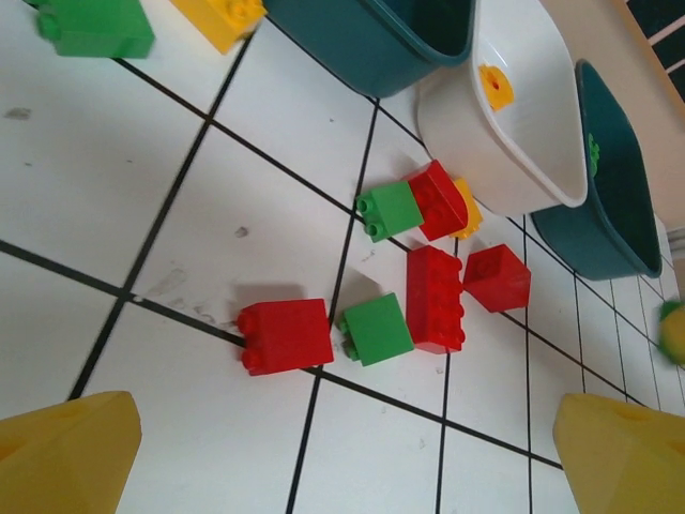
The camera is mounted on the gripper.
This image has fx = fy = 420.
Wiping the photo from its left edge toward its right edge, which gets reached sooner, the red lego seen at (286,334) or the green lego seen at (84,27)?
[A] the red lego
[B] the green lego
[B]
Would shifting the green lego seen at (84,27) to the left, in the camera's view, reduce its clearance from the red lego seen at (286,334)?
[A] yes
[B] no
[B]
